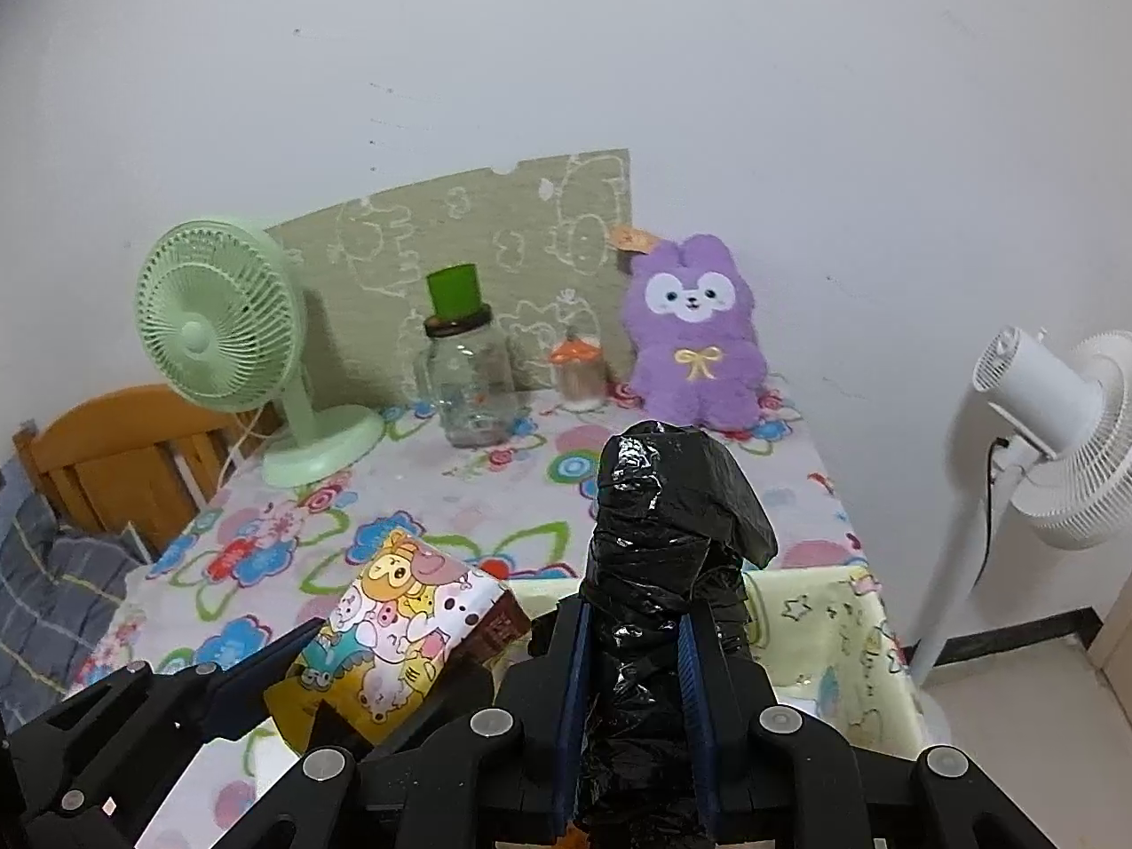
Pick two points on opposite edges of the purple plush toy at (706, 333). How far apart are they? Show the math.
Actual size ≈ 12.3 cm
Endpoints: (633, 340), (753, 329)
Size in the image = √((753 − 633)² + (340 − 329)²) = 121 px
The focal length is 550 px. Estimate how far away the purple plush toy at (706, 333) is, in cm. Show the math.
Distance from the camera = focal length × actual size ÷ size in the image = 550 × 12.3 ÷ 121 = 55.9 cm
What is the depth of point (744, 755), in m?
0.07
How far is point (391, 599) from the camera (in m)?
0.14
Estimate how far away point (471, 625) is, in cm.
12.8
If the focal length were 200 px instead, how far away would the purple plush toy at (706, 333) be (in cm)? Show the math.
Distance from the camera = focal length × actual size ÷ size in the image = 200 × 12.3 ÷ 121 = 20.3 cm
